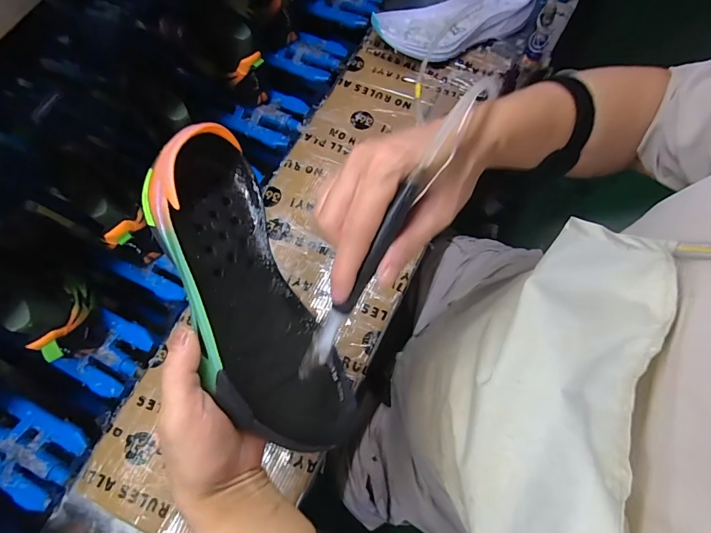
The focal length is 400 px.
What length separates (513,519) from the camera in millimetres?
243

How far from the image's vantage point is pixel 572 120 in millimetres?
307

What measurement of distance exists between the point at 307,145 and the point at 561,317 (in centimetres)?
43.1

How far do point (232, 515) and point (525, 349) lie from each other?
23.4 centimetres

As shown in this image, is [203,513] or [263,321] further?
[263,321]

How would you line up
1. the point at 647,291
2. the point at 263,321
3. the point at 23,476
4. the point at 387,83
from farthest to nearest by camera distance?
the point at 387,83, the point at 23,476, the point at 263,321, the point at 647,291

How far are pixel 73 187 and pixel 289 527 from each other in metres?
0.568

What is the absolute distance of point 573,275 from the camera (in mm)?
277

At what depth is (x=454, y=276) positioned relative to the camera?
59.9 cm

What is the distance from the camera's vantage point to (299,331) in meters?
0.336

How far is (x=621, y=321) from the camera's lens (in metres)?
0.235

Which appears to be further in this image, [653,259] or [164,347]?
[164,347]

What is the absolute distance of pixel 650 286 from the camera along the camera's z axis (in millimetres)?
228

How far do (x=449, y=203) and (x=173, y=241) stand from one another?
0.608 feet

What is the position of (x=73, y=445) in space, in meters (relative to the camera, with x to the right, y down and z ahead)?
(-0.345, 0.220, 0.489)

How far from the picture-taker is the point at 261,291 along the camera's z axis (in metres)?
0.320

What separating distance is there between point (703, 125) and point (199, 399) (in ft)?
1.282

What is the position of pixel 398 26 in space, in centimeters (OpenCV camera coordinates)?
(6.7, -37.3, 62.5)

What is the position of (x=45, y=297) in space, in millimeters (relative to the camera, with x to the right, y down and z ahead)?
(-355, 35, 459)

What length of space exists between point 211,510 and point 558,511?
216 mm

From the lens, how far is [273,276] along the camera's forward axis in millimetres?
325

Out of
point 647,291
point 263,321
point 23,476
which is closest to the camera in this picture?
point 647,291
